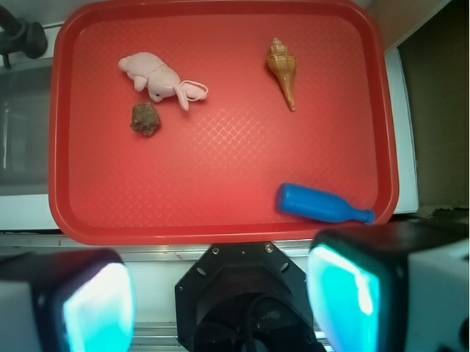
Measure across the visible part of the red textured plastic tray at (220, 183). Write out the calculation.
Real span ≈ 41.4 cm
Edges: (50, 122), (392, 122)
Span in pixels = 392 − 50 = 342 px
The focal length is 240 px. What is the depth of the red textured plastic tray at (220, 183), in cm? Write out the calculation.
Depth = focal length × real span / span in pixels = 240 × 41.4 / 342 = 29.1 cm
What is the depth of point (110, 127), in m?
0.295
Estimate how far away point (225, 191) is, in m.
0.291
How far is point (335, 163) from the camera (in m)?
0.294
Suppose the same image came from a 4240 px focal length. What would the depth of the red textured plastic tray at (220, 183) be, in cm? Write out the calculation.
Depth = focal length × real span / span in pixels = 4240 × 41.4 / 342 = 513.3 cm
